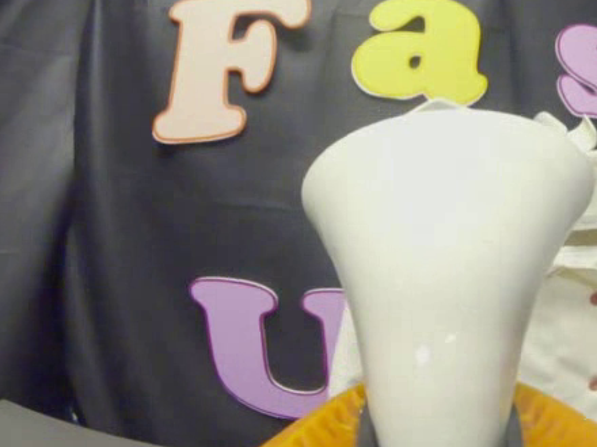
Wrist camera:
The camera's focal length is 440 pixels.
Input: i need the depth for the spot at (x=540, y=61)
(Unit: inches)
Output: 25.5in
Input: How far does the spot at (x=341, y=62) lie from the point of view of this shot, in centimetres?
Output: 67.9cm
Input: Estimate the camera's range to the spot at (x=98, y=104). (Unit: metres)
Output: 0.677m
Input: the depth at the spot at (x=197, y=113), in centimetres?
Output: 68.4cm
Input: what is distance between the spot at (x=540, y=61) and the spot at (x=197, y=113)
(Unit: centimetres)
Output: 59.9cm
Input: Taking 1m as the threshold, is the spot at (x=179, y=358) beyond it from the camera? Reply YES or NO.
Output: NO
